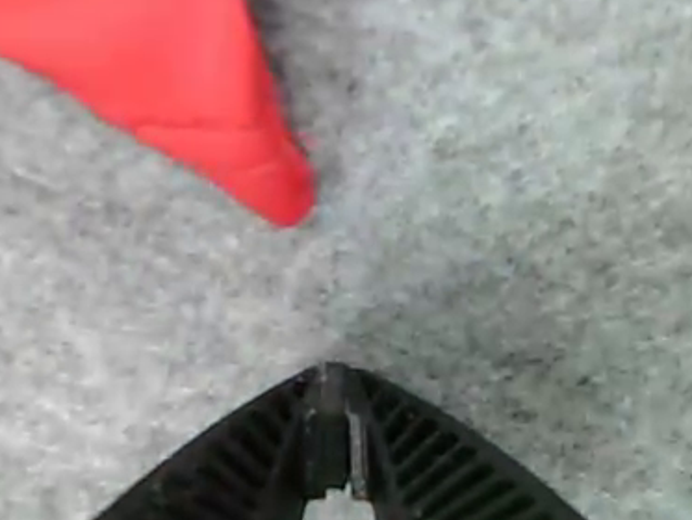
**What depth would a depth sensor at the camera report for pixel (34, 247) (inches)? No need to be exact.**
About 4 inches.

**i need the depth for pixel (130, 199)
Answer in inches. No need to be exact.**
About 4 inches.

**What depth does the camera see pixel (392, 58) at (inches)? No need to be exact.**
About 4 inches.

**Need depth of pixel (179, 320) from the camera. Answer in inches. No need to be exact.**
About 4 inches.

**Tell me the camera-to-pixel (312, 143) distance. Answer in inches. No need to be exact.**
About 4 inches.

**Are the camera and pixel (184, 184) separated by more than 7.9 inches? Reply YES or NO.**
NO.

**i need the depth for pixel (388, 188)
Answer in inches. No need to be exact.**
About 4 inches.

